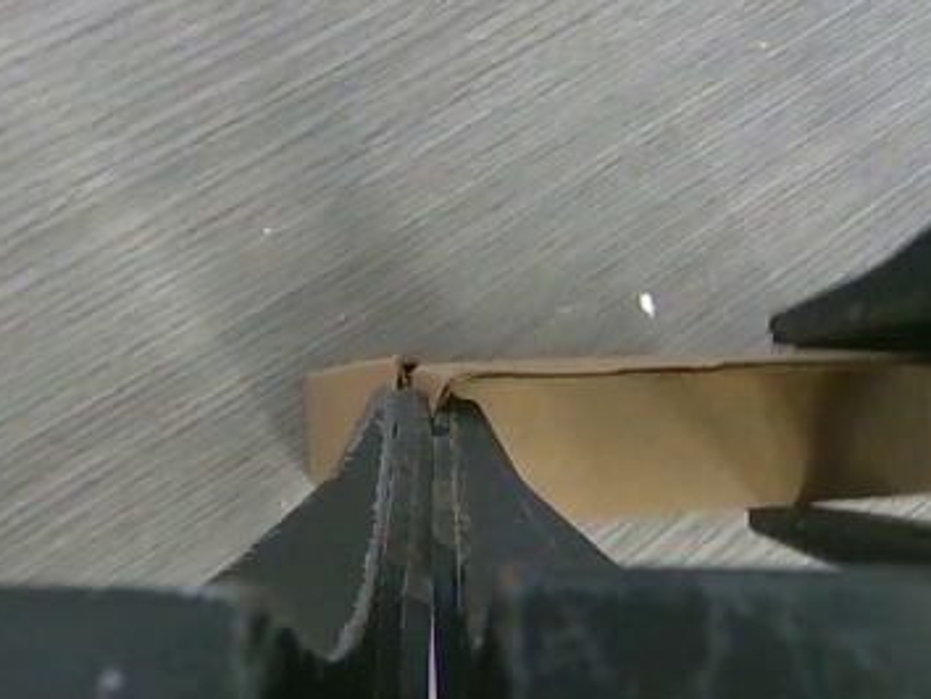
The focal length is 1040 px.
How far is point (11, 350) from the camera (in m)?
0.215
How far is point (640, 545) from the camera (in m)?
0.251
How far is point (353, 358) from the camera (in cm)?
23.6
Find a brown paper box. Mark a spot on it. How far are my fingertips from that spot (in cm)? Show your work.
Where the fingertips would meet: at (429, 424), depth ≈ 14.9 cm
Brown paper box: at (616, 437), depth ≈ 16.2 cm
Forward = object depth − fingertip depth = 16.2 − 14.9 = 1.3 cm
Right of the fingertips ≈ 2.9 cm
Down from the fingertips ≈ 0.4 cm
Distance = √(forward² + right² + down²) = √(1.3² + 2.9² + 0.4²) = 3.2 cm
